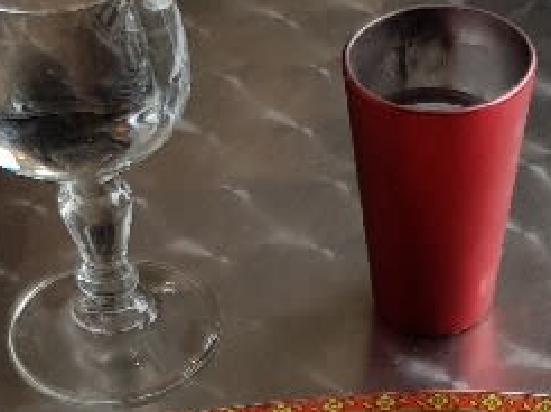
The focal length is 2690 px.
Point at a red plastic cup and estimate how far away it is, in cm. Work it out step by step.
Pixel: (437, 157)
Edge pixels: (431, 334), (442, 5)
Apparent size = sqrt((442 - 431)^2 + (334 - 5)^2) = 329 px
Real size ≈ 9.3 cm
Depth = focal length * real size / apparent size = 2690 * 9.3 / 329 = 76.0 cm
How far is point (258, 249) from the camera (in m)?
0.861
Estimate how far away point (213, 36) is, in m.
0.942
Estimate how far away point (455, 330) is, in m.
0.818
